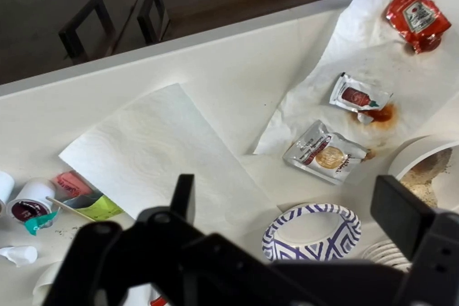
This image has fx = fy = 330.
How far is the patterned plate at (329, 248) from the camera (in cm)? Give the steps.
True size ≈ 14.7 cm
Opposite edges: (264, 232), (360, 232)
Size in pixels = 360 - 264 = 96 px
Distance = focal length × true size / size in pixels = 330 × 14.7 / 96 = 50.5 cm
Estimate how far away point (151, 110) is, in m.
0.38
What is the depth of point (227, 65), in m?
0.36
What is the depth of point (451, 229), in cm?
10.9
